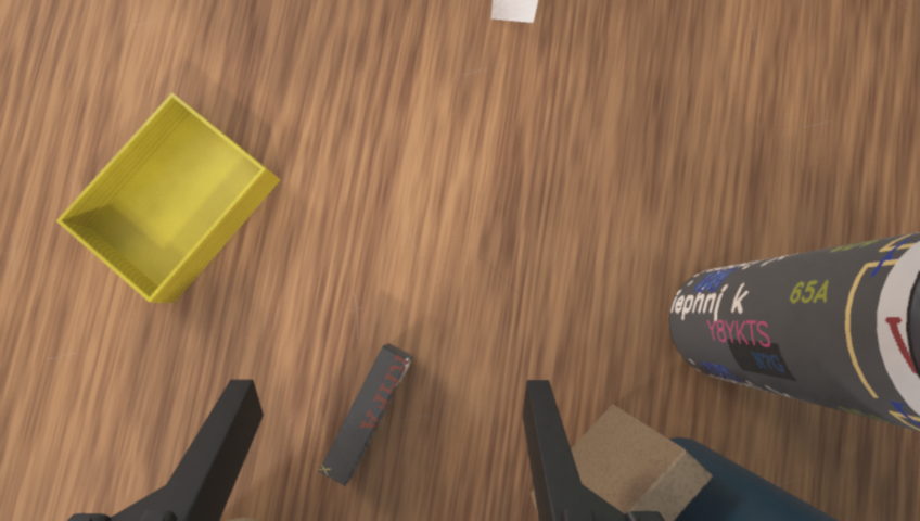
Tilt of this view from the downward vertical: 6 deg
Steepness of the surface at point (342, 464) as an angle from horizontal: 0 deg
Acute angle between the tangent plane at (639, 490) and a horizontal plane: 89 deg
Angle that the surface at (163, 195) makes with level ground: 0 deg
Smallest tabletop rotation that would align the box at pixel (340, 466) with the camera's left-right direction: 63 deg
